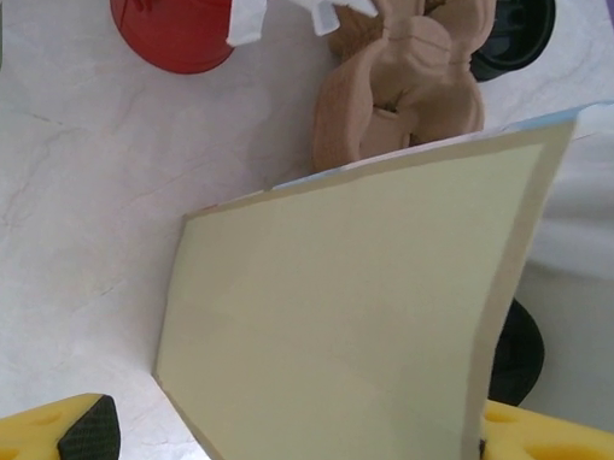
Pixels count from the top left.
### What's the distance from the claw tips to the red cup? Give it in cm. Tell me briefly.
Roughly 23 cm.

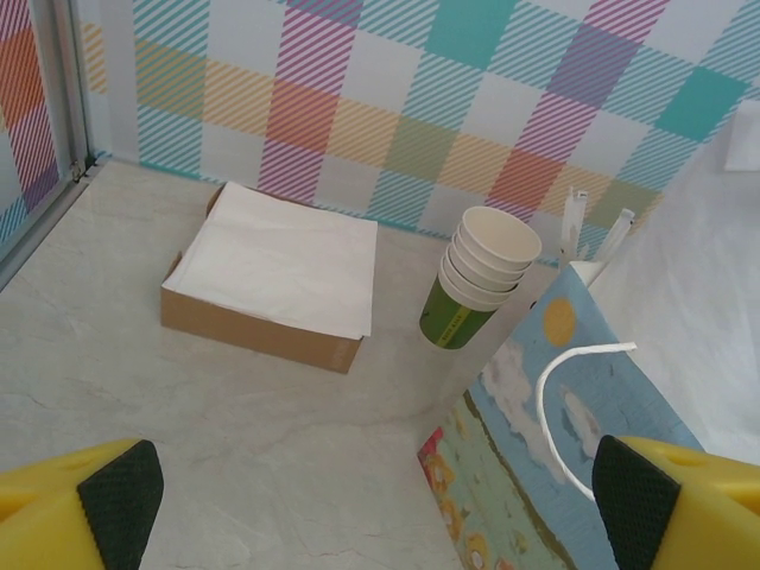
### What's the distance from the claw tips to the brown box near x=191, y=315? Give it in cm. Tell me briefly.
Roughly 42 cm.

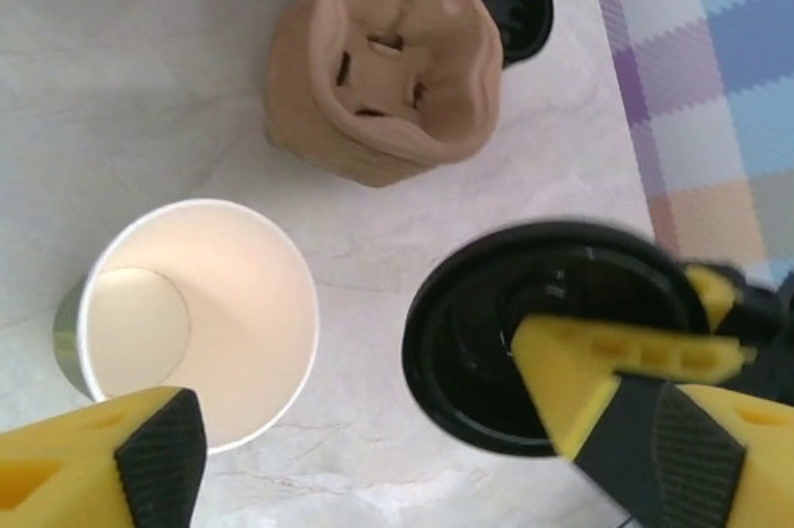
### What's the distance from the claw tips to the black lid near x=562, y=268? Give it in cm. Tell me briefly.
Roughly 10 cm.

